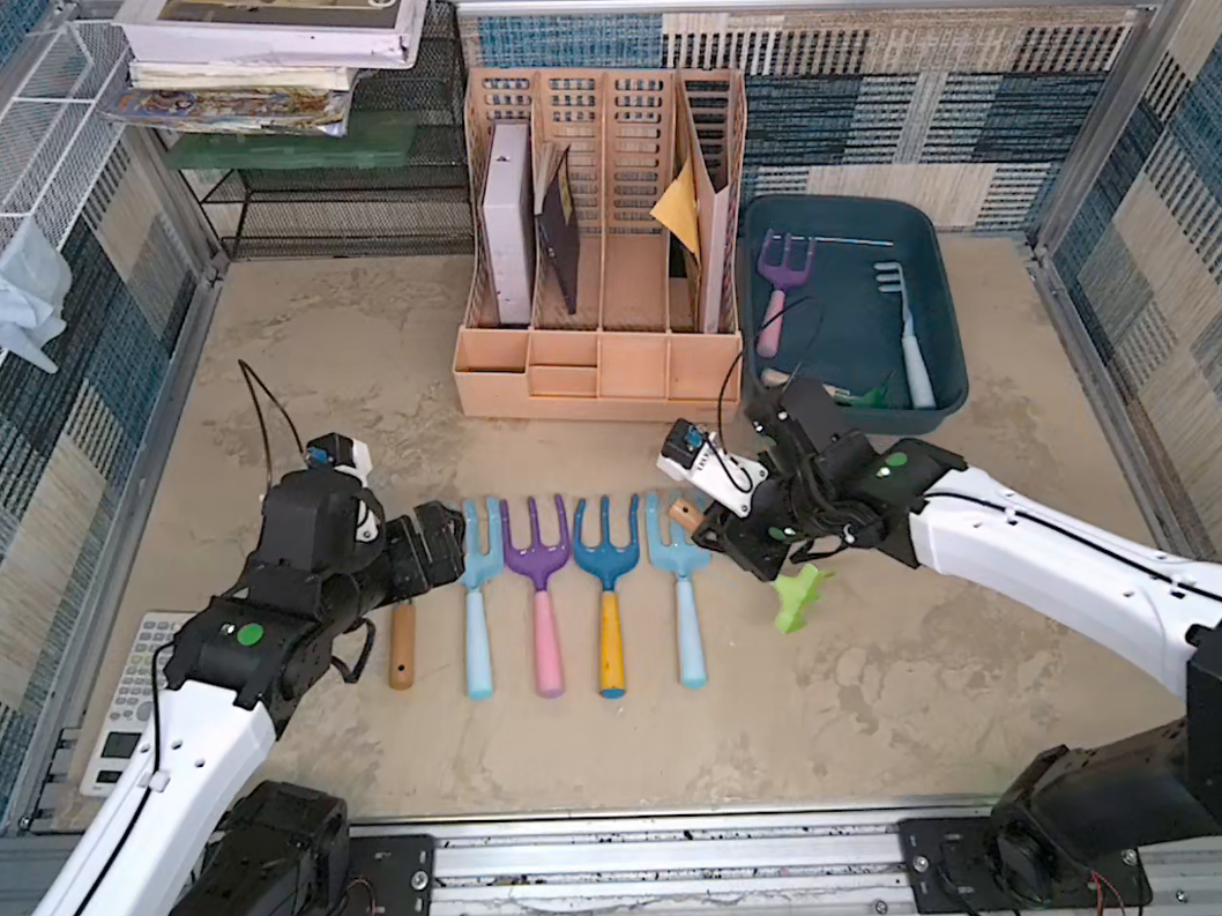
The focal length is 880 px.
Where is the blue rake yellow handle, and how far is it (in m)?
(608, 563), 0.936 m
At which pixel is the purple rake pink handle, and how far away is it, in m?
(542, 563), 0.933 m
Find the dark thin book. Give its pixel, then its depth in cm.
(558, 214), 113.0 cm
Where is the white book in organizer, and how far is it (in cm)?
(508, 202), 98.6 cm
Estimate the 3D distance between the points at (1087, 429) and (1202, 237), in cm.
24.7
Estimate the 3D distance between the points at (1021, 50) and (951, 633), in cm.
68.3
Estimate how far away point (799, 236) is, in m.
1.239
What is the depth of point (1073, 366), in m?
1.114
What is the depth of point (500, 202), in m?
0.987
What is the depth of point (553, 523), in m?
0.967
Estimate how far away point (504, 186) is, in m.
1.005
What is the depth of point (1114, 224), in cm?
112.4
